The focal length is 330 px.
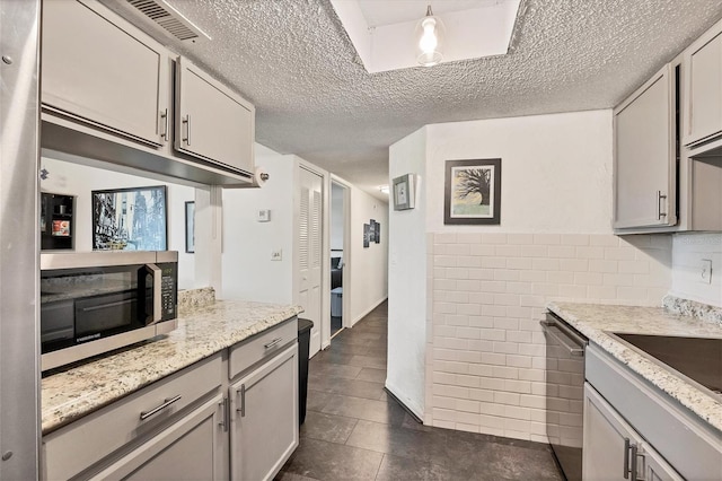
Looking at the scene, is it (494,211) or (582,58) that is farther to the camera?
(494,211)

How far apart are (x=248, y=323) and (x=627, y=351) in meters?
1.52

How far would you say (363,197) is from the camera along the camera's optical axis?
18.4ft

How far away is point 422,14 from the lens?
5.04ft

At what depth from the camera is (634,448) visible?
1113 mm

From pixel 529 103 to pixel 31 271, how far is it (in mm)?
2314

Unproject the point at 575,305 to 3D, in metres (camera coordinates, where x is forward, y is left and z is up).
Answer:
(2.03, -1.34, -0.40)

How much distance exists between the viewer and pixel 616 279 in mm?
2059

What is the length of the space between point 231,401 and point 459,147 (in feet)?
6.73

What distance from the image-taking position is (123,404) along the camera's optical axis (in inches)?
35.9

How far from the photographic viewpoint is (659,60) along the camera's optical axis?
1.52 metres

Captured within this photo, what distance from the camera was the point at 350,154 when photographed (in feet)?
10.6

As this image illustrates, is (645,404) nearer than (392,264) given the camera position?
Yes

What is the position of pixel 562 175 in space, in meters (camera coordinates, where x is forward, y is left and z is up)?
(2.15, -1.33, 0.43)

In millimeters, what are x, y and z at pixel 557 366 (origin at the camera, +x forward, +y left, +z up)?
(1937, -1167, -746)

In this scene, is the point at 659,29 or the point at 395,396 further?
the point at 395,396

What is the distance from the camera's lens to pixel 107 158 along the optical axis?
145 centimetres

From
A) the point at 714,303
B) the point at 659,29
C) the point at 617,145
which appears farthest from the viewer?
the point at 617,145

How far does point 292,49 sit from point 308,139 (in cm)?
128

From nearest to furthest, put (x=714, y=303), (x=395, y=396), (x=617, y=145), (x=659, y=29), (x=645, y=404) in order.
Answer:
(x=645, y=404)
(x=659, y=29)
(x=714, y=303)
(x=617, y=145)
(x=395, y=396)

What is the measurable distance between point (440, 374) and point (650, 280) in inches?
56.8

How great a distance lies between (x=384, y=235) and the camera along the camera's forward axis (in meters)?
7.32

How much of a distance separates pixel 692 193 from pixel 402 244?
1.74 metres
